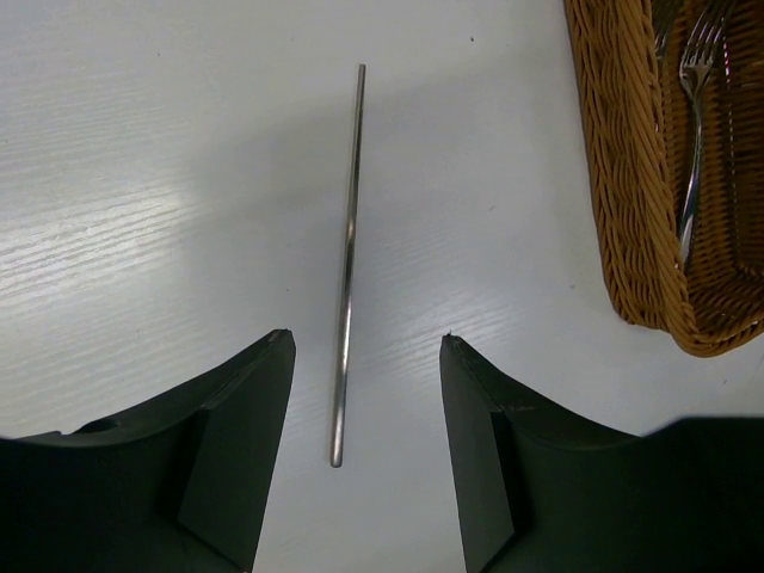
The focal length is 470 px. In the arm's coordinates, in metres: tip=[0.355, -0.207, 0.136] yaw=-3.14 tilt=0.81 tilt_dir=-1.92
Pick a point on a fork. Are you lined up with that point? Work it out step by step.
Fork: at (704, 42)
Spot straight below the gripper: (298, 293)
Offset right in the picture ~ 0.268 m
Offset up in the picture ~ 0.162 m
Picture right, in the arm's axes = (cos(yaw), sin(yaw)) = (cos(-3.14), sin(-3.14)) = (-1.000, -0.002)
Picture up, in the arm's axes = (-sin(yaw), cos(yaw)) = (0.002, -1.000)
Move = offset right * picture right + offset up * picture up = 0.268 * (-1.000, -0.002) + 0.162 * (0.002, -1.000) = (-0.268, -0.163) m
Target = tip + move = (0.355, -0.207) + (-0.268, -0.163) = (0.087, -0.370) m
Distance to move = sqrt((-0.268)**2 + (-0.163)**2) = 0.314 m
Lined up (within 0.02 m)? 0.314 >= 0.02, so no
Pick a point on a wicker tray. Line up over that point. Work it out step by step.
Wicker tray: at (709, 307)
Spot straight below the gripper: (298, 293)
Offset right in the picture ~ 0.286 m
Offset up in the picture ~ -0.016 m
Picture right, in the arm's axes = (cos(yaw), sin(yaw)) = (cos(-3.14), sin(-3.14)) = (-1.000, -0.002)
Picture up, in the arm's axes = (-sin(yaw), cos(yaw)) = (0.002, -1.000)
Move = offset right * picture right + offset up * picture up = 0.286 * (-1.000, -0.002) + (-0.016) * (0.002, -1.000) = (-0.286, 0.015) m
Target = tip + move = (0.355, -0.207) + (-0.286, 0.015) = (0.069, -0.192) m
Distance to move = sqrt((-0.286)**2 + 0.015**2) = 0.286 m
Already lined up (within 0.02 m)? 0.286 >= 0.02, so no
